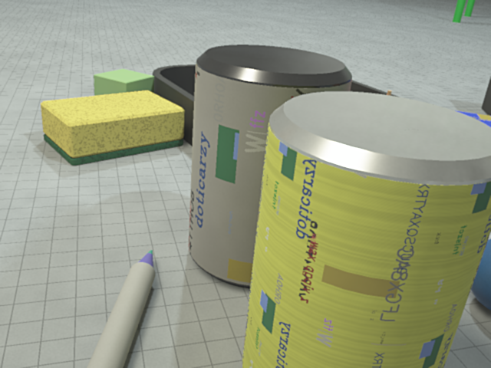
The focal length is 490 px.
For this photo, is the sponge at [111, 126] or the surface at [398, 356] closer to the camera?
the surface at [398, 356]
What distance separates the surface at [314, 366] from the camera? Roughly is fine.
15 cm
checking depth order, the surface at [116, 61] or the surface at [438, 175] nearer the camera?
the surface at [438, 175]
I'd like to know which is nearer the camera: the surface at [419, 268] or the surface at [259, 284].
the surface at [419, 268]
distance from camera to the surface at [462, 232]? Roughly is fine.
13 cm
